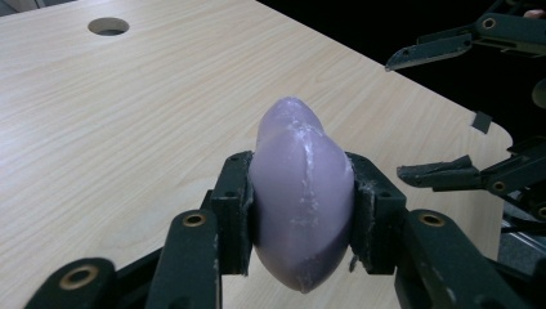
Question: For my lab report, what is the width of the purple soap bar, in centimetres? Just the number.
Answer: 3

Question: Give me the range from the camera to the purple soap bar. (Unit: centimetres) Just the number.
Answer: 7

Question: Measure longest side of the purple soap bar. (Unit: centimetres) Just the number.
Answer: 6

